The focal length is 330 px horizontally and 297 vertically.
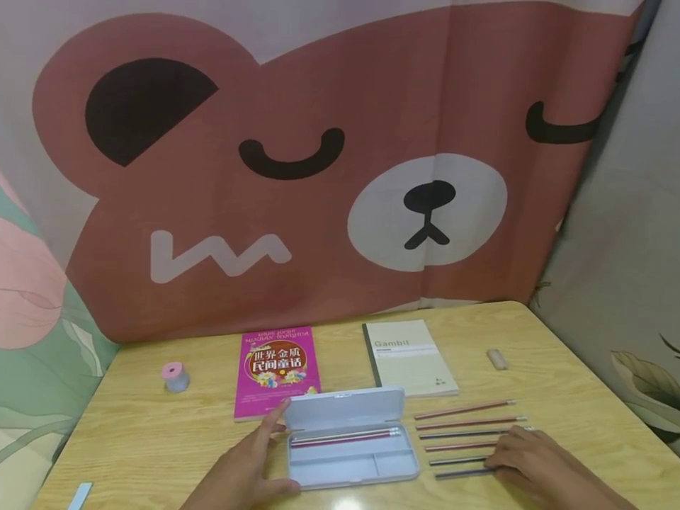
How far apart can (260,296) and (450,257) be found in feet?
1.43

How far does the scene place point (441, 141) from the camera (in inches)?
24.92

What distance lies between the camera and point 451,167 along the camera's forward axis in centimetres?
66.6

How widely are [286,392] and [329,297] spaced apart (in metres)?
0.26

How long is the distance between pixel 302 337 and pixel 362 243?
275mm

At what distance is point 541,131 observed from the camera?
2.150 feet

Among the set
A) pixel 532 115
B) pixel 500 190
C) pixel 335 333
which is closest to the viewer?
pixel 532 115

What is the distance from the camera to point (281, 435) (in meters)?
0.58

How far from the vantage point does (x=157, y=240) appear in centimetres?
60.9

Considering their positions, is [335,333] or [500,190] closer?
[500,190]

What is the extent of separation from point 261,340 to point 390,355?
0.29 m

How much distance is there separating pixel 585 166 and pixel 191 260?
78.8cm

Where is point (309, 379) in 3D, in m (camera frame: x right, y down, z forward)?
(-0.062, 0.277, 0.669)

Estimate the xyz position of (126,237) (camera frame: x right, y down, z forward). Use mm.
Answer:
(-408, -37, 594)

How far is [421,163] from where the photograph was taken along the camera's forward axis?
2.129 feet

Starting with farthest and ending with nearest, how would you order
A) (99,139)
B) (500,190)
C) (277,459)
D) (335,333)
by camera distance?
(335,333) > (500,190) > (277,459) > (99,139)

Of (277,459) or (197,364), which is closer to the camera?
(277,459)

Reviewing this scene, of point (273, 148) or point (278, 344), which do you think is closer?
point (273, 148)

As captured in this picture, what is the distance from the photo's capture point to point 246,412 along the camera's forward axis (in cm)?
60.5

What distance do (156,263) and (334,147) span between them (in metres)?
0.43

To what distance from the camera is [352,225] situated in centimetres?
69.6

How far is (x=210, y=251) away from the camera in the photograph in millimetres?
649

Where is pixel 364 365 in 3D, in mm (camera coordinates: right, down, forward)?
(50, 257, 716)
